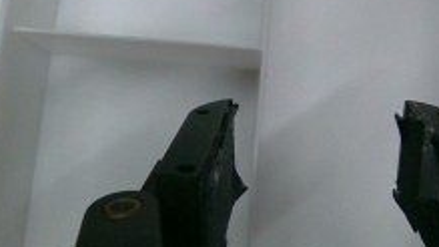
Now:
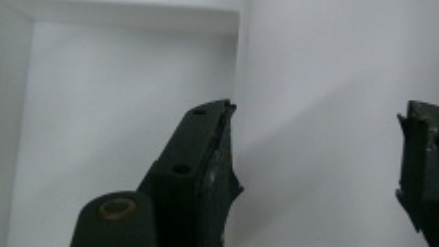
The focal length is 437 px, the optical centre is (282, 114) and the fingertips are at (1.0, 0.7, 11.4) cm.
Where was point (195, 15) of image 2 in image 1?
[210, 50]
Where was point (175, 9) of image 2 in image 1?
[194, 46]
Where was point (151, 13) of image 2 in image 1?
[169, 49]
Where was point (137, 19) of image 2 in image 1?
[152, 53]
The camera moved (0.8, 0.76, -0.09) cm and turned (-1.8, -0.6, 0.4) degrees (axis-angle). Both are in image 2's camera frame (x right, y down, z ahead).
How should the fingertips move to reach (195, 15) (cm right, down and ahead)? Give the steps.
Same point in image 1: (210, 50)
Lens distortion: small
Corrected for the turn = (210, 50) rotated by (1.8, 0.6, -0.4) degrees = (214, 37)
Parallax in y = 37 - 15 = 22 px
Pixels from centre = 37 - 114 = -77 px
Depth = (focal length · move down - pixels from centre · move ahead) / parallax = (437 · 0.76 - (-77) · (-0.09)) / 22 = (332.12 - 6.93) / 22 = 325.19 / 22 = 14.8 cm
Right of the camera = (x - centre x) · depth / focal length = (195 - 282) · 14.8 / 437 = -2.9 cm
Down from the camera = (y - centre y) · depth / focal length = (15 - 114) · 14.8 / 437 = -3.4 cm
From the fingertips = (right, down, depth) - fingertips = (-2.9, -3.4, 14.8) - (1.0, 0.7, 11.4) = (-3.9, -4.1, 3.4) cm
Would closing now pinch that exact spot? no
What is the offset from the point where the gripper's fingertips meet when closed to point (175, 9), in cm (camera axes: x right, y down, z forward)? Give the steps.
Same point in image 1: (194, 46)
Lens distortion: small
Corrected for the turn = (194, 46) rotated by (1.8, 0.6, -0.4) degrees = (198, 33)
Parallax in y = 33 - 9 = 24 px
Pixels from centre = 33 - 114 = -81 px
Depth = (focal length · move down - pixels from centre · move ahead) / parallax = (437 · 0.76 - (-81) · (-0.09)) / 24 = (332.12 - 7.29) / 24 = 324.83 / 24 = 13.5 cm
Right of the camera = (x - centre x) · depth / focal length = (175 - 282) · 13.5 / 437 = -3.3 cm
Down from the camera = (y - centre y) · depth / focal length = (9 - 114) · 13.5 / 437 = -3.2 cm
From the fingertips = (right, down, depth) - fingertips = (-3.3, -3.2, 13.5) - (1.0, 0.7, 11.4) = (-4.3, -3.9, 2.1) cm
Would closing now pinch that exact spot? no
